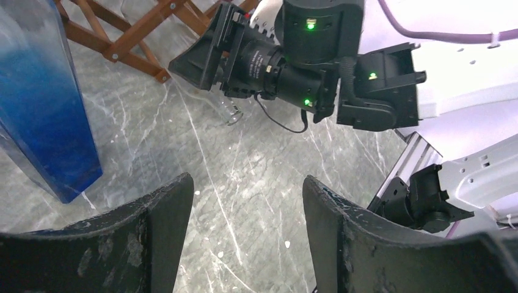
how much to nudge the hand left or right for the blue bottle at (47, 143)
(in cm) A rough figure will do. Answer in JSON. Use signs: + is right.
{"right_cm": -18}

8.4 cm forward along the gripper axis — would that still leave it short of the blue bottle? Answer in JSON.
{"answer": false}

